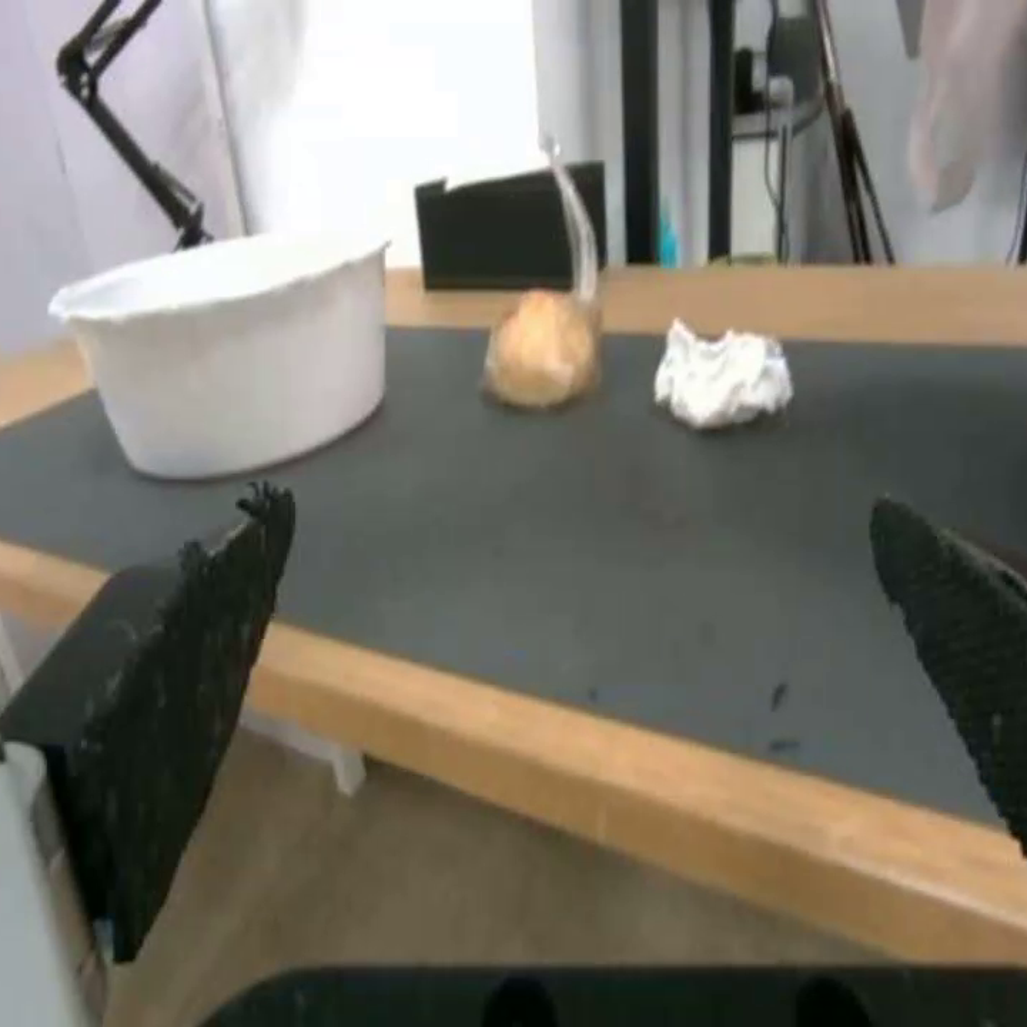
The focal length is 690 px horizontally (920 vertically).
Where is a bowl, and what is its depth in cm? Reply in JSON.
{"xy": [234, 350], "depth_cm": 42.5}
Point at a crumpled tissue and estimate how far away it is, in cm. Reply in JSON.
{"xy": [723, 375], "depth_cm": 44.0}
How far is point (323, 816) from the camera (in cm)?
125.7
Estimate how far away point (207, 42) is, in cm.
106.7
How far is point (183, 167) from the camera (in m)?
1.156
